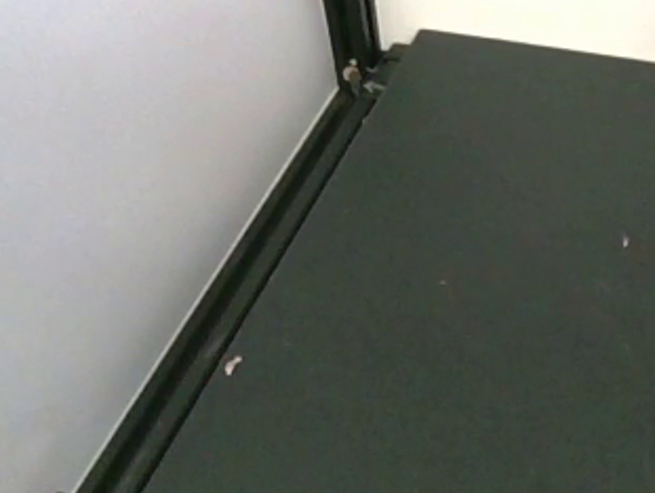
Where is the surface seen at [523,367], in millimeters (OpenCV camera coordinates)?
(99, 61, 408)

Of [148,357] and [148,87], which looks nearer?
[148,87]

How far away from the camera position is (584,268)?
446mm

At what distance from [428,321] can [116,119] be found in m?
0.189

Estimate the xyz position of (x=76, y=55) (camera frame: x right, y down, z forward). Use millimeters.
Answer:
(-113, -88, 407)

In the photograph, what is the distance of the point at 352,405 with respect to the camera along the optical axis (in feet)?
1.351

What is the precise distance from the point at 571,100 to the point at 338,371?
0.852 feet

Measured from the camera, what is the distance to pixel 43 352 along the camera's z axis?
42.4 centimetres

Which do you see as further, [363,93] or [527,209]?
[363,93]

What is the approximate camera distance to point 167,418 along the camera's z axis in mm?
451

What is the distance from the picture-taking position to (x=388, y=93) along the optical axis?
581mm

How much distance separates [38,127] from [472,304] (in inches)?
8.93

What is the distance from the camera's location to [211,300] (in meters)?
0.531

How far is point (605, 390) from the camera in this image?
1.283 feet

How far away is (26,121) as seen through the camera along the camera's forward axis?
387mm

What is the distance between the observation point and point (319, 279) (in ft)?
1.549

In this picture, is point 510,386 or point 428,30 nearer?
point 510,386

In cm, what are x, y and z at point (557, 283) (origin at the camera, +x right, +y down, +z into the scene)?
(12.6, 2.0, 44.2)

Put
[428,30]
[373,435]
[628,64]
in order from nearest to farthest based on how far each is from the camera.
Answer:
[373,435] < [628,64] < [428,30]

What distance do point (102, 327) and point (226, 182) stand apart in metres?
0.132

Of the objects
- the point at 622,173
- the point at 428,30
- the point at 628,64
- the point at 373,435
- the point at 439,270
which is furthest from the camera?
the point at 428,30

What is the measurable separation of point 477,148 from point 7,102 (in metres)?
0.276

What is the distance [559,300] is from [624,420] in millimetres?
80
